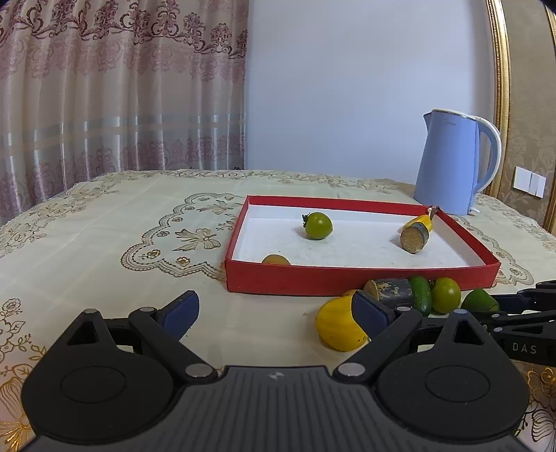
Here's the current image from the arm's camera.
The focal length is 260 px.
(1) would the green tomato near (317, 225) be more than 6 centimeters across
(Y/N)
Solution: N.
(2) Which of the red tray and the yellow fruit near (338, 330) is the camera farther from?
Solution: The red tray.
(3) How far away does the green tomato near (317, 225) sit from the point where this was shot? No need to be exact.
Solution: 32 centimeters.
